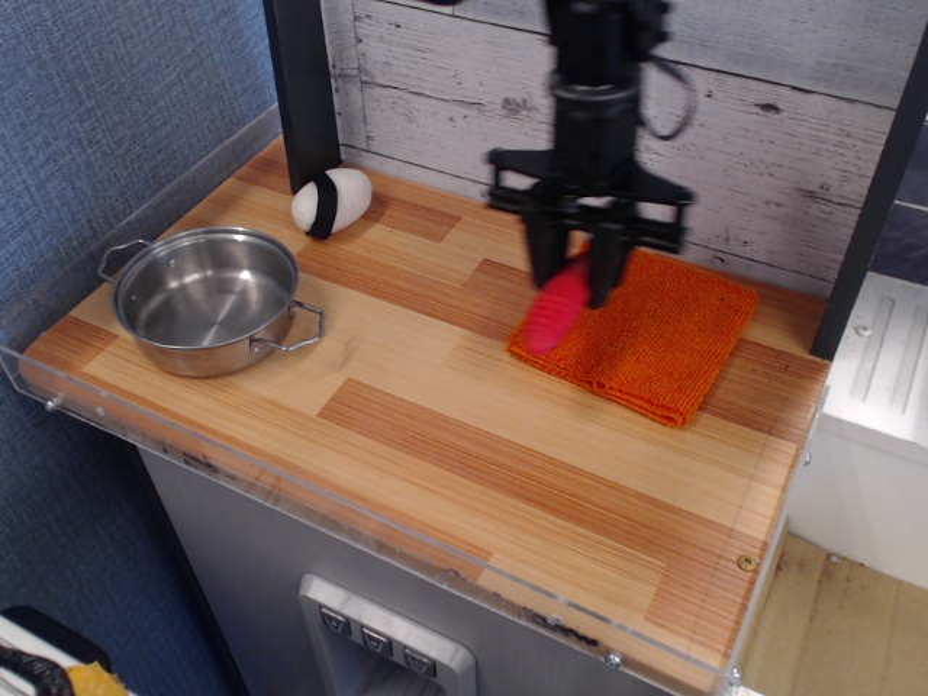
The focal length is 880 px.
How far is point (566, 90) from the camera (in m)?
0.38
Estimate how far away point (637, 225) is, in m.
0.42
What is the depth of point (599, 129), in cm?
39.2
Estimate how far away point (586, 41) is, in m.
0.37
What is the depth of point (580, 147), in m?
0.40
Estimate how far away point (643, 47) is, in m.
0.37
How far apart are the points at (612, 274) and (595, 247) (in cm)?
1.7
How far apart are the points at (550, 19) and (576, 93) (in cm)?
3.4
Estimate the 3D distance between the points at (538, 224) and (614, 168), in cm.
4.5
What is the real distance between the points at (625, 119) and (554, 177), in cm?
4.1
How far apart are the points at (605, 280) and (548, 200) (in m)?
0.05
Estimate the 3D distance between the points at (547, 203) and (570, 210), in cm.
1.2
